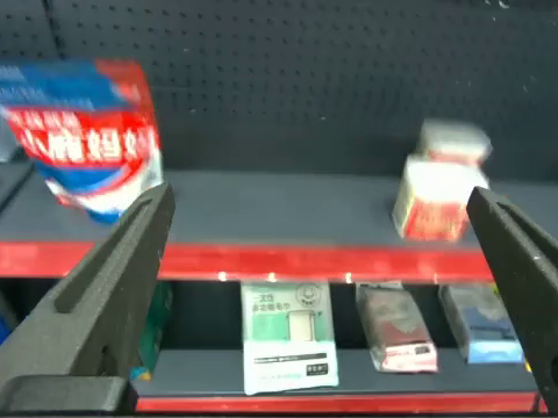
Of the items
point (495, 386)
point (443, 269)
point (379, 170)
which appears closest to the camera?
point (443, 269)

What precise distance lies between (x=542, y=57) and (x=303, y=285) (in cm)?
56.2

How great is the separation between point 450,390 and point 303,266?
507 mm

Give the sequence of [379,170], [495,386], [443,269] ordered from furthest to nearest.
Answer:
[495,386], [379,170], [443,269]

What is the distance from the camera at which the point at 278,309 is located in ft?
2.35

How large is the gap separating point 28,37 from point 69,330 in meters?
0.66

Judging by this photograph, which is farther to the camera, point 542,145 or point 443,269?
point 542,145

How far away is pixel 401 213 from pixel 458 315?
47.6cm

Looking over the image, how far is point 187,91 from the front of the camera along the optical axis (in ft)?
2.07

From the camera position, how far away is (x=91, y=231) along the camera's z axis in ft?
1.42

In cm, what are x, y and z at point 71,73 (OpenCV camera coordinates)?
(-18.2, -11.9, 34.4)

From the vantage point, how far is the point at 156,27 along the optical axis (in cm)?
57.5

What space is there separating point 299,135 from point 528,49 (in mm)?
389

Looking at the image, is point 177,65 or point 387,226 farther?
point 177,65

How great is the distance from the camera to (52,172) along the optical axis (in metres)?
0.41

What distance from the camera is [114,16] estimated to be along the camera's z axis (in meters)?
0.57

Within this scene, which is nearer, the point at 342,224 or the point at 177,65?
the point at 342,224

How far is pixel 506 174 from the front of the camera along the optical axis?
565mm

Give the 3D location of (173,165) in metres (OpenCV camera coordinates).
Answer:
(-0.146, -0.061, 0.542)

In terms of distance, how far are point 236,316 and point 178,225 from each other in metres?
0.41

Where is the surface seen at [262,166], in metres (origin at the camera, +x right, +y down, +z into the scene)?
(-0.023, -0.061, 0.552)

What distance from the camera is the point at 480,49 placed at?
1.946ft

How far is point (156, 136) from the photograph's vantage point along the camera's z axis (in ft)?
1.34
